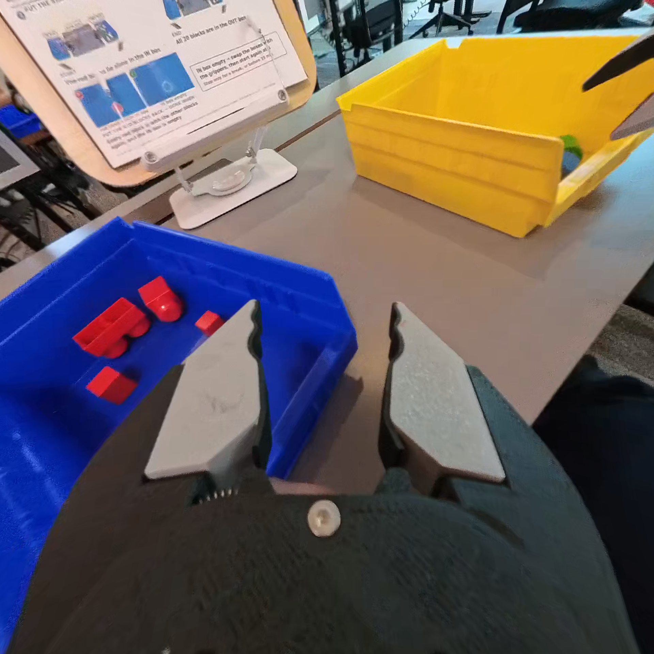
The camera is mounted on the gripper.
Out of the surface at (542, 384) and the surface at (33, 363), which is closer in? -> The surface at (542, 384) is nearer.
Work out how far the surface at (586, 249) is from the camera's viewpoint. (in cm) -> 26.9 centimetres.
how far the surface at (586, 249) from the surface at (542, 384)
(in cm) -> Straight line: 16.1 centimetres.
